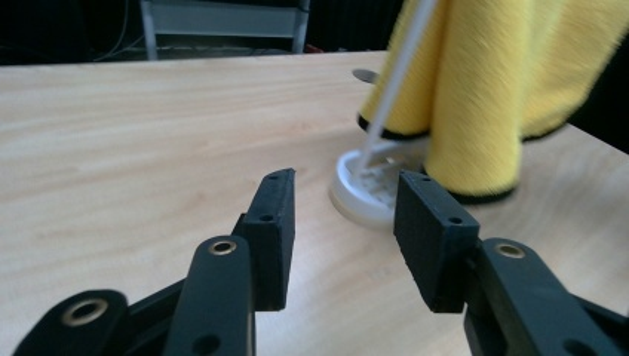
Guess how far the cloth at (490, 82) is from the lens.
0.19 m.
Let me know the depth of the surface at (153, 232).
0.21 m.
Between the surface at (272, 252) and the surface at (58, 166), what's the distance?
0.24 m.
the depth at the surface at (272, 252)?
0.07 m.
